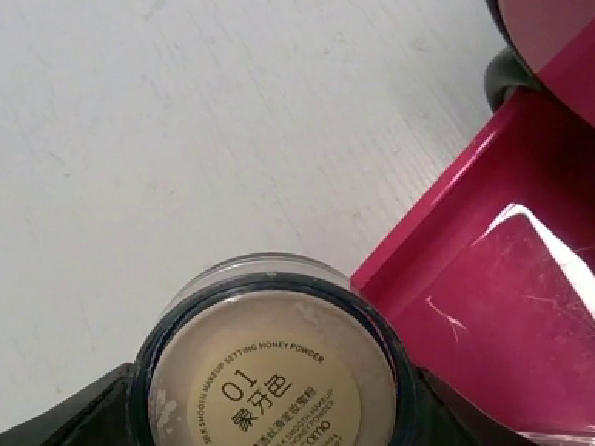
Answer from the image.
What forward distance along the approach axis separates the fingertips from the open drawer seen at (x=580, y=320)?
3.7 cm in the pointing direction.
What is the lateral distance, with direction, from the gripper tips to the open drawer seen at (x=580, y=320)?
Looks like 9.3 cm right.
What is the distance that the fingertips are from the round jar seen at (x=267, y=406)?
I'd put it at 2.8 cm.
